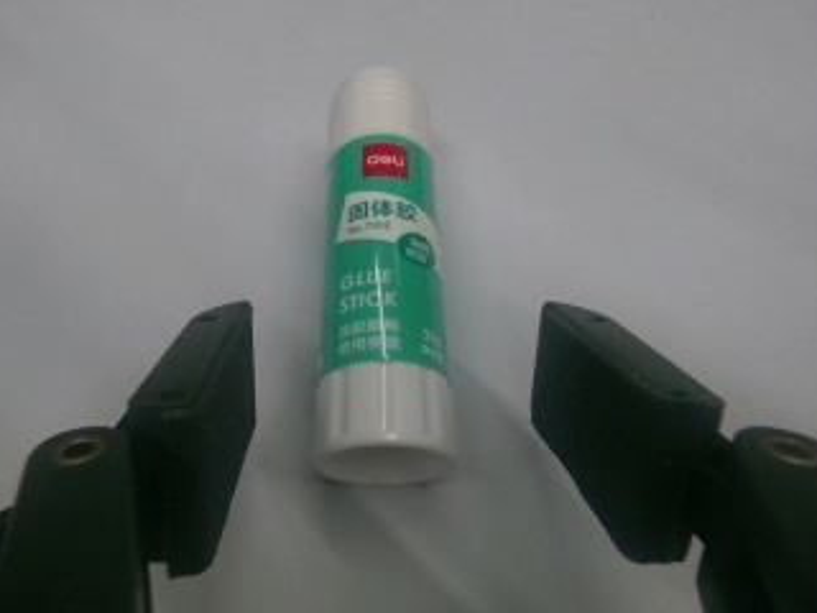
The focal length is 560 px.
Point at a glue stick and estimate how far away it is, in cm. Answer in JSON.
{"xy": [384, 412], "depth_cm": 8.8}
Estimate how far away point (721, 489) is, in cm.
6.1
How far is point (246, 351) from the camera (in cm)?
8.8
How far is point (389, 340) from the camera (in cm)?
9.5
